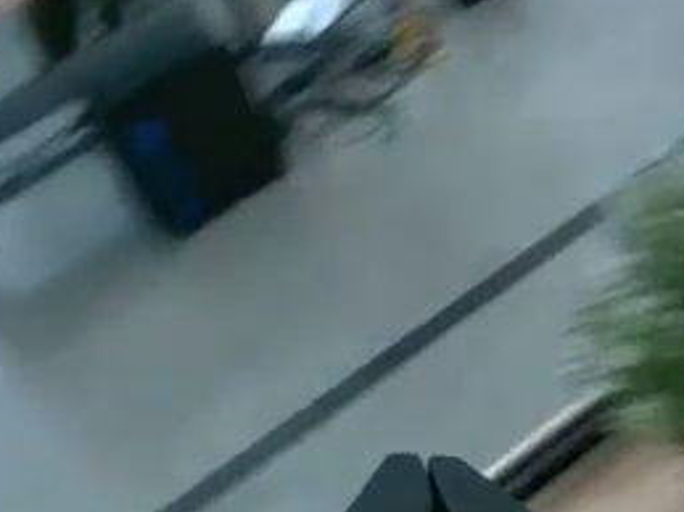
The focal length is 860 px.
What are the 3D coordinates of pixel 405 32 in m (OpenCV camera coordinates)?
(0.242, -0.839, 3.348)

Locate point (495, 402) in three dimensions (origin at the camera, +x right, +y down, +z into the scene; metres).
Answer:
(0.320, 0.307, 1.765)

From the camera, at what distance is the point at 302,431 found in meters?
1.88

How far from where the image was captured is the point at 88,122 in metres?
2.52

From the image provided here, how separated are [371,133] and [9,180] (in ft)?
3.86

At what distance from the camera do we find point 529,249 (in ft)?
6.96

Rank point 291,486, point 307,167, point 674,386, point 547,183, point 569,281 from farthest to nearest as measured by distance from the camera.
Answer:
1. point 307,167
2. point 547,183
3. point 569,281
4. point 291,486
5. point 674,386

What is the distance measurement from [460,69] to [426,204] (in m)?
0.79

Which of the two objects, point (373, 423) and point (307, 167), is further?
point (307, 167)

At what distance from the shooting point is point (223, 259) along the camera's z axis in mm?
2556

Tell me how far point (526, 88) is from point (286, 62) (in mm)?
1008

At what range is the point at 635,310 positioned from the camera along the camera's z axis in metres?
0.40

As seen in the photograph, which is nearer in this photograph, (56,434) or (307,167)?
(56,434)

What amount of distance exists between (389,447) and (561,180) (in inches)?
37.24

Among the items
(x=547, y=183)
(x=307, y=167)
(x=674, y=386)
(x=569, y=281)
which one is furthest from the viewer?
(x=307, y=167)

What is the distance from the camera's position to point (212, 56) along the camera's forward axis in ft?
8.29

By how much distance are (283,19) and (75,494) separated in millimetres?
2171

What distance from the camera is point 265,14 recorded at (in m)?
3.62

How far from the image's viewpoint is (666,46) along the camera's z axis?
8.764ft

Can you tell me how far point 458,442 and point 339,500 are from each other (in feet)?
0.88

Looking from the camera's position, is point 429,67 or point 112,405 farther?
point 429,67

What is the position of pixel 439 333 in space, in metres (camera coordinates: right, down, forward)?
(0.228, 0.184, 1.991)

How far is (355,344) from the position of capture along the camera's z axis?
204.9 centimetres
